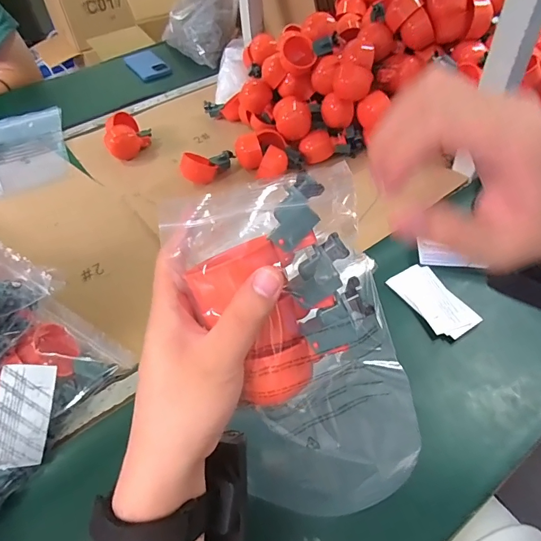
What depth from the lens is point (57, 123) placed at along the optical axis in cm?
91.1

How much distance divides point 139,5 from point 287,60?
3.705 ft

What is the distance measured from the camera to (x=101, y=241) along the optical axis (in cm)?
66.4

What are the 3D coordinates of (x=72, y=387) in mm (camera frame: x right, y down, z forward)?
(-222, 131, 461)

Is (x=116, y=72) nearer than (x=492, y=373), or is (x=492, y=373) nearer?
(x=492, y=373)

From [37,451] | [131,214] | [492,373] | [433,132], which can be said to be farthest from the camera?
[131,214]

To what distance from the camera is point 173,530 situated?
0.744ft

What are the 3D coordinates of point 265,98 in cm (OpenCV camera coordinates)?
(-0.9, -33.0, 78.5)

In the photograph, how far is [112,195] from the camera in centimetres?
73.5

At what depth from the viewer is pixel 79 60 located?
2.445 metres

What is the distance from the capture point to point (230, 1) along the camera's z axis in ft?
3.542

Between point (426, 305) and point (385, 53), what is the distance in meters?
0.458

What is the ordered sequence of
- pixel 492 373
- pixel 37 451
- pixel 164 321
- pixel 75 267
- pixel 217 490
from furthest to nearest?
pixel 75 267
pixel 492 373
pixel 37 451
pixel 217 490
pixel 164 321

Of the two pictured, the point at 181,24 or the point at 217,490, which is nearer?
the point at 217,490

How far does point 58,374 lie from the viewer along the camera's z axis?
1.492 feet

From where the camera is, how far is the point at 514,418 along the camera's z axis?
1.458 feet

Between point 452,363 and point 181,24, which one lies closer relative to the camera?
point 452,363

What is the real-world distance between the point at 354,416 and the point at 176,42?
1.154 metres

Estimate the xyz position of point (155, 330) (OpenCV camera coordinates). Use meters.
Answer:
(-0.067, 0.034, 0.237)

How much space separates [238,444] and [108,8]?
2.505m

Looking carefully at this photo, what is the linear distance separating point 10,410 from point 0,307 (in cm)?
10.2

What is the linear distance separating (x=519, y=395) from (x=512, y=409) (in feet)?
0.063

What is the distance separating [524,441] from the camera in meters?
0.427
